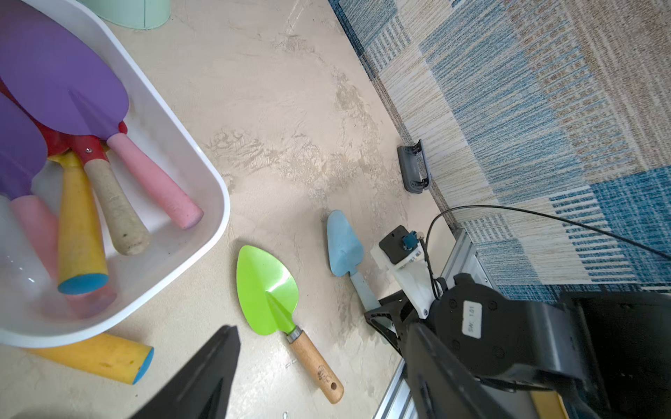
Along its own axes, the gripper should go toward the purple shovel at column 64, row 85 by 21.6 cm left and 8.3 cm up.
The depth of the purple shovel at column 64, row 85 is 19.4 cm.
Measured sideways from the fingers, the position of the green shovel at column 266, row 284 is 6.9 cm left.
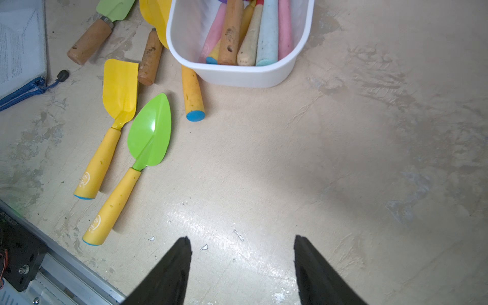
Along its own axes, the gripper should go toward the white plastic storage box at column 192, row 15 by 6.9 cm left and 13.8 cm up.
The depth of the brown wooden handle at column 150, row 62 is 25.5 cm.
Measured sideways from the fingers, the position of the brown wooden handle at column 150, row 62 is 13.7 cm left.
